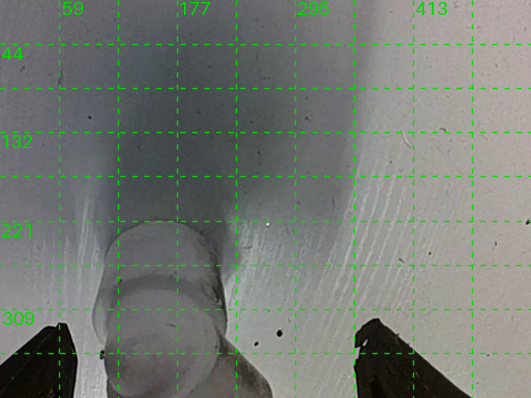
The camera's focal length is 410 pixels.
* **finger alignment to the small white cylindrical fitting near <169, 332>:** Left by 0.012 m and up by 0.014 m
